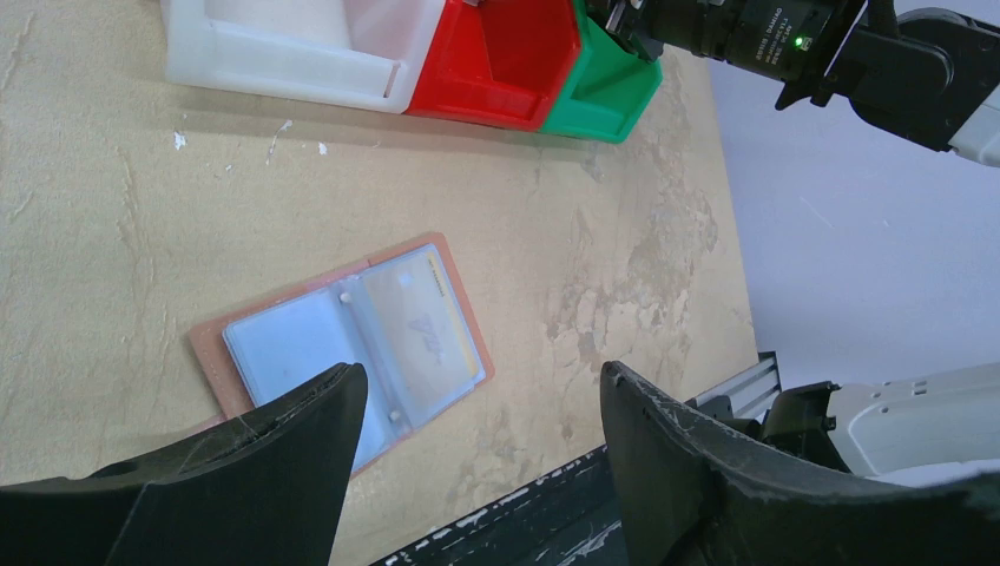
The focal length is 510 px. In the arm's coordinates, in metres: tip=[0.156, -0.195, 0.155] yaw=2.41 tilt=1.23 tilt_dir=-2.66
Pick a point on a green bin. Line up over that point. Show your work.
Green bin: at (612, 83)
Going straight down, the gripper lands at: (283, 391)
Offset right in the image ≈ 0.221 m
Offset up in the image ≈ 0.260 m
Image right, in the arm's axes = (cos(yaw), sin(yaw)) = (cos(2.41), sin(2.41)) = (-0.744, 0.668)
Image up, in the arm's axes = (-sin(yaw), cos(yaw)) = (-0.668, -0.744)
Move = offset right · image right + offset up · image up = 0.221 · (-0.744, 0.668) + 0.260 · (-0.668, -0.744) = (-0.338, -0.046) m
Goal = tip + move = (0.156, -0.195) + (-0.338, -0.046) = (-0.182, -0.241) m
Length of the move = √((-0.338)² + (-0.046)²) = 0.341 m
Lined up already (within 0.02 m)? 0.341 ≥ 0.02, so no
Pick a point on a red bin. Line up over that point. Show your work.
Red bin: at (505, 46)
Going straight down, the gripper lands at: (283, 391)
Offset right in the image ≈ 0.123 m
Offset up in the image ≈ 0.255 m
Image right, in the arm's axes = (cos(yaw), sin(yaw)) = (cos(2.41), sin(2.41)) = (-0.744, 0.668)
Image up, in the arm's axes = (-sin(yaw), cos(yaw)) = (-0.668, -0.744)
Move = offset right · image right + offset up · image up = 0.123 · (-0.744, 0.668) + 0.255 · (-0.668, -0.744) = (-0.262, -0.108) m
Goal = tip + move = (0.156, -0.195) + (-0.262, -0.108) = (-0.106, -0.303) m
Length of the move = √((-0.262)² + (-0.108)²) = 0.283 m
Lined up already (within 0.02 m)? 0.283 ≥ 0.02, so no
